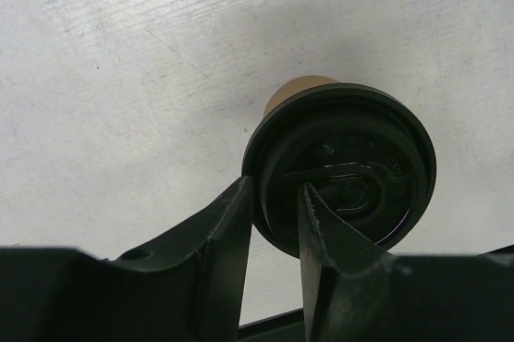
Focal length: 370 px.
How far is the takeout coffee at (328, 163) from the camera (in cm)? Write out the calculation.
Physical size ≈ 8.4 cm
Opposite edges: (242, 170), (435, 156)
Size in pixels = √((435 − 242)² + (170 − 156)²) = 194 px
Distance from the camera = focal length × physical size ÷ size in pixels = 370 × 8.4 ÷ 194 = 16.0 cm
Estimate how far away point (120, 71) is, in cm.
23.3
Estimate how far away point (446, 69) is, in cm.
25.3
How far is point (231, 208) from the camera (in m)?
0.108
